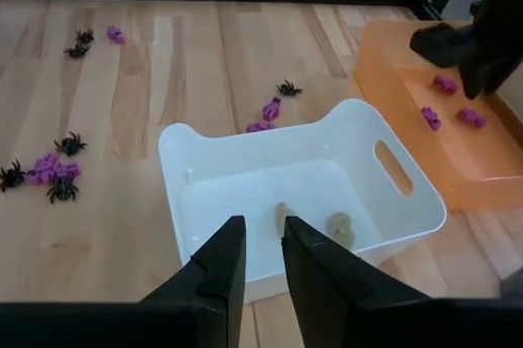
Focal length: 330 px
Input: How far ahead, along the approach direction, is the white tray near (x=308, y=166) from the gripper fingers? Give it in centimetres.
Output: 23.6 cm
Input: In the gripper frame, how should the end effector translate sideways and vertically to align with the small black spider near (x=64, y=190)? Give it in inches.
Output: Left by 6.9 in, down by 2.5 in
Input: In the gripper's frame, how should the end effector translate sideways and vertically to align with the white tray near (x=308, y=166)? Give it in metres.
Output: Right by 0.061 m, down by 0.055 m
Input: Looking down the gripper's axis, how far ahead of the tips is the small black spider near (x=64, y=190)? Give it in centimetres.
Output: 18.8 cm
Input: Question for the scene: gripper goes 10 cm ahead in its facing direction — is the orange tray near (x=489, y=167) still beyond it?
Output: Yes
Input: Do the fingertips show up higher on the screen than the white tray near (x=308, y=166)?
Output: No
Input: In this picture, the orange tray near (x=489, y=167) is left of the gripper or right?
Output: Right
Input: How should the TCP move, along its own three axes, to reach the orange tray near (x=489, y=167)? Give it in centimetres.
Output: Right by 27.7 cm, down by 6.5 cm, forward by 26.3 cm
